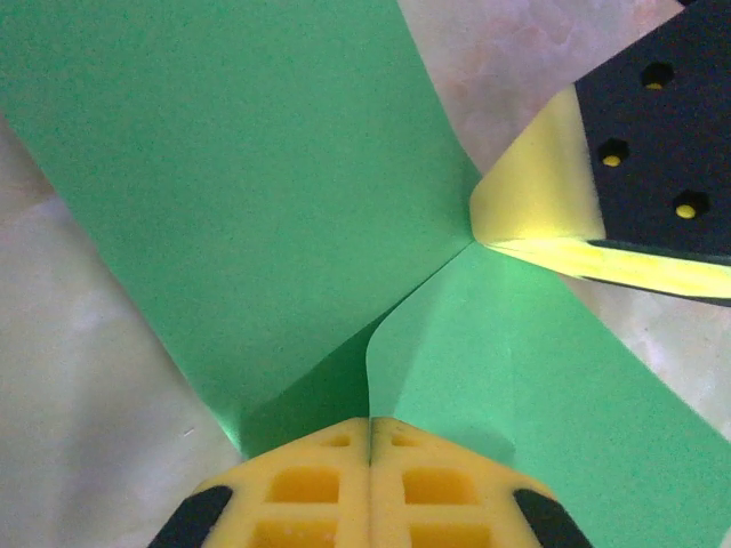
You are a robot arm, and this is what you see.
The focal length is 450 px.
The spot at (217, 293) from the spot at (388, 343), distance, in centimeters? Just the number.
4.0

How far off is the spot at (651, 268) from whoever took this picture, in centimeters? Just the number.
9.8

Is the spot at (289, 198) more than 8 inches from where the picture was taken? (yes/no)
No

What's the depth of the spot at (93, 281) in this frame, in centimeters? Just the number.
8.4

